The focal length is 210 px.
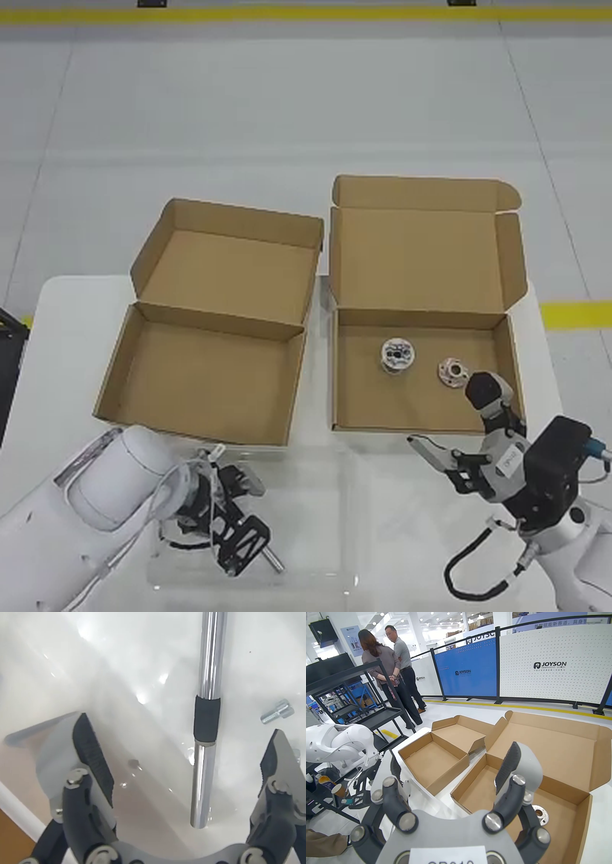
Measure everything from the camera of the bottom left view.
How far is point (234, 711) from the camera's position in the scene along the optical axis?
0.507ft

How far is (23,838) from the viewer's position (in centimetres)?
29.6

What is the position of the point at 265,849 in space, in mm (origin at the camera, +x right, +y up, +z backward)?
(36, -36, -64)

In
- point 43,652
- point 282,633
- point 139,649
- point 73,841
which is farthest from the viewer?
point 43,652

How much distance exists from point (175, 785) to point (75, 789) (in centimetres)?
12.9

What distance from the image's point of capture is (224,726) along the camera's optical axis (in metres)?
0.162

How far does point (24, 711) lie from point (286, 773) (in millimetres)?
244

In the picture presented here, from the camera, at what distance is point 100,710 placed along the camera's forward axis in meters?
0.194

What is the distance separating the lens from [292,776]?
0.089 meters

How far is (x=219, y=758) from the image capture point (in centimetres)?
17.6

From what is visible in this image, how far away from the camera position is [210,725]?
0.151 metres

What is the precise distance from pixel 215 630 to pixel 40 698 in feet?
0.573

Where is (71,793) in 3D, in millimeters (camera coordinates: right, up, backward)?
(-32, -22, -86)

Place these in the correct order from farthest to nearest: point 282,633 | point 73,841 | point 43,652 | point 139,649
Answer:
point 43,652 → point 139,649 → point 282,633 → point 73,841

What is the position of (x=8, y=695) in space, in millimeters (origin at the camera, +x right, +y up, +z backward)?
(-152, 45, -225)

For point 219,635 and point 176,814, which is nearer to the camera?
point 219,635

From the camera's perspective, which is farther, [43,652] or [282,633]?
[43,652]

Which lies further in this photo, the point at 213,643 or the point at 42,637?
the point at 42,637

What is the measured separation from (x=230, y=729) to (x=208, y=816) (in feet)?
0.312

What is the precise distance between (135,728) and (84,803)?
111mm

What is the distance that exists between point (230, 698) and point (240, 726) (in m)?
0.024

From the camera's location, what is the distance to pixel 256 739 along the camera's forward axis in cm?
15.8

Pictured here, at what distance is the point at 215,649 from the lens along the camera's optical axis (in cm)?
13.8
